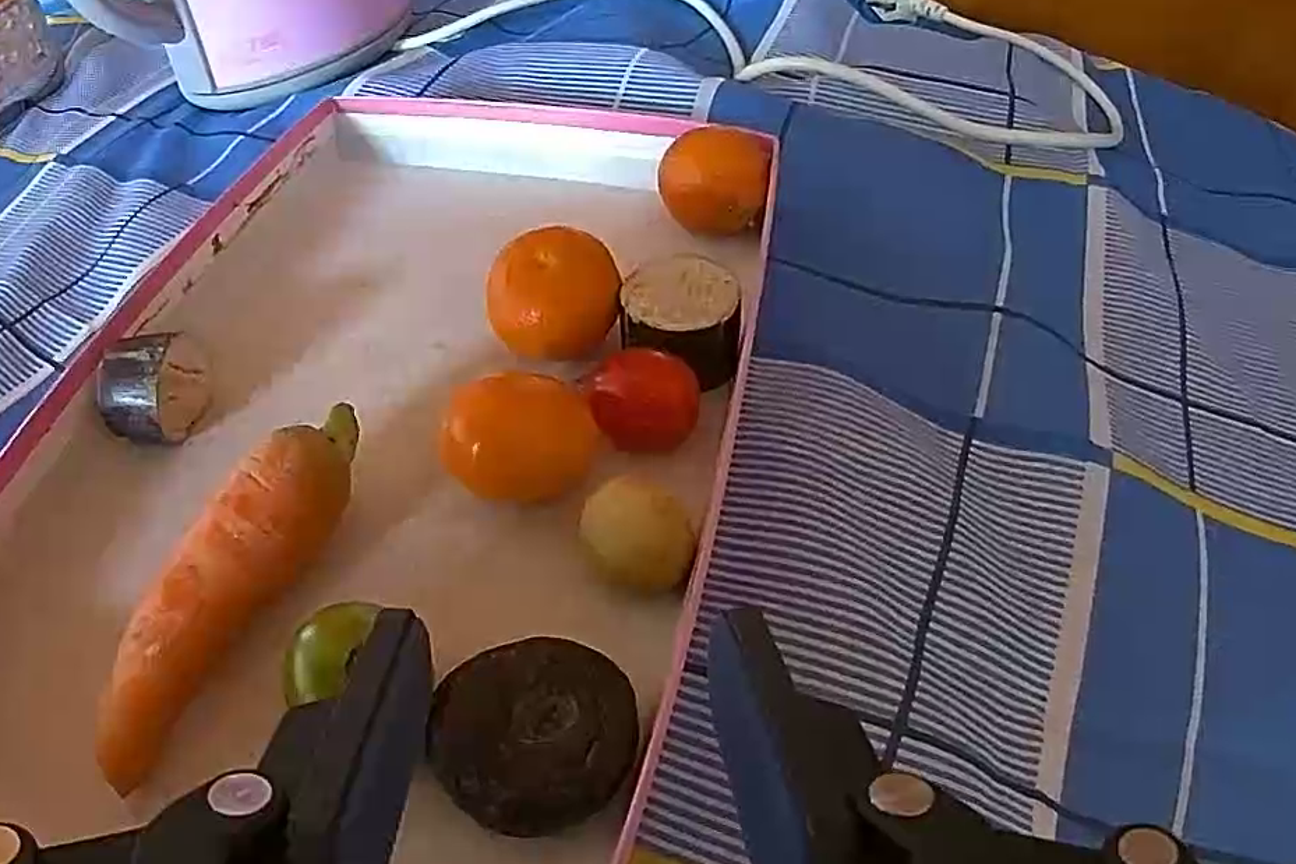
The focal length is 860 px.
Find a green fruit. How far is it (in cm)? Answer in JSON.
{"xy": [329, 645], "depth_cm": 16.6}
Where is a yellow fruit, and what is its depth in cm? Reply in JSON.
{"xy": [639, 533], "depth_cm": 19.3}
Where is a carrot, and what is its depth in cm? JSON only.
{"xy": [232, 559], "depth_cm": 18.6}
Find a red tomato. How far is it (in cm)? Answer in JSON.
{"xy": [646, 398], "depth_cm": 22.1}
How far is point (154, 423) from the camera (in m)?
0.229
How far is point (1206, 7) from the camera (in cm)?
35.1
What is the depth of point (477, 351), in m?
0.264
